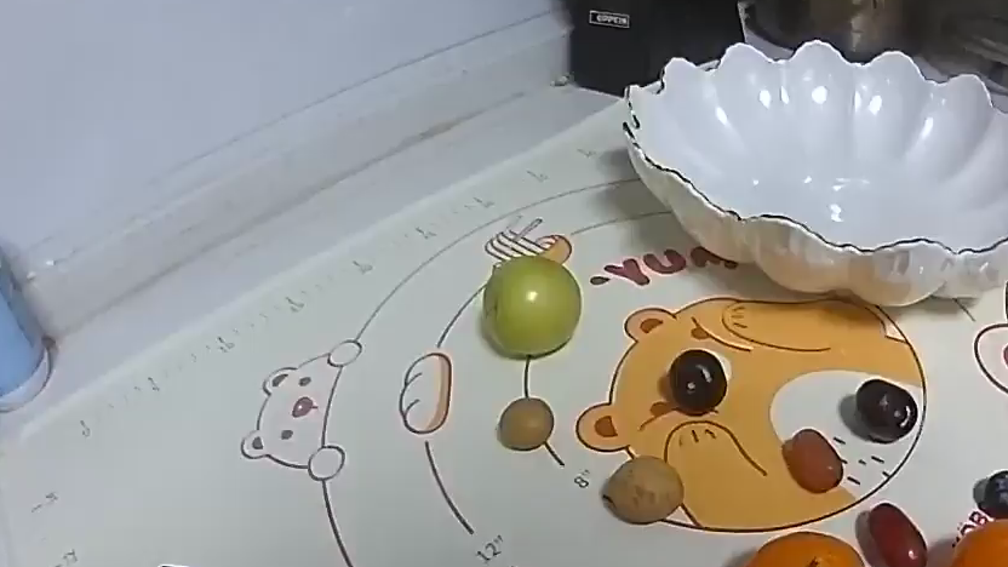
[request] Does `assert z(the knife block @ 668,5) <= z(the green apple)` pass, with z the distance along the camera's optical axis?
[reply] No
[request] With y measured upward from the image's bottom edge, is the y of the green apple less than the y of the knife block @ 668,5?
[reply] Yes
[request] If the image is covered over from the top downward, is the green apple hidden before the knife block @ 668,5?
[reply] No
